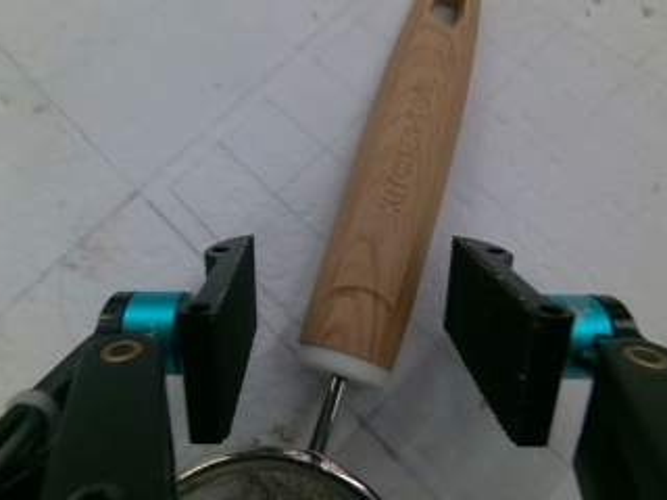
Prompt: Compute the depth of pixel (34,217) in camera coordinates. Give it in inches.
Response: Approximately 4.9 inches.

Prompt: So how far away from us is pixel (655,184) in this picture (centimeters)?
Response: Approximately 12.1 centimeters.

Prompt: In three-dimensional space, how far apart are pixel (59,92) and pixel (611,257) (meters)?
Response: Approximately 0.166 meters.

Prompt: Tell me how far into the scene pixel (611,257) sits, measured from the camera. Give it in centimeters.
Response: Approximately 11.5 centimeters.

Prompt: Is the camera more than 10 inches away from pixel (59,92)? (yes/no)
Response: No.

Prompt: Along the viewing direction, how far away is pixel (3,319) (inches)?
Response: Approximately 4.5 inches.

